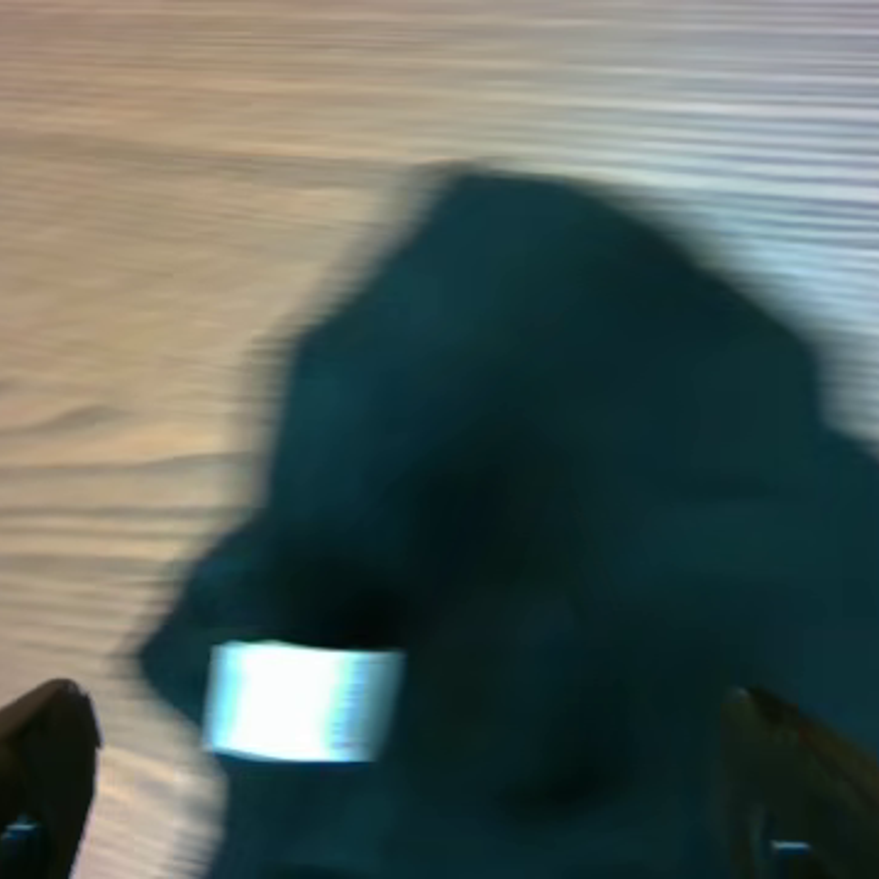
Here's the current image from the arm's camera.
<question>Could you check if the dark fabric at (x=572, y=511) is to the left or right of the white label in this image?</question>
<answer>Right.</answer>
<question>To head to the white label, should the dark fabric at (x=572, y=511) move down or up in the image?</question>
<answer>Down.</answer>
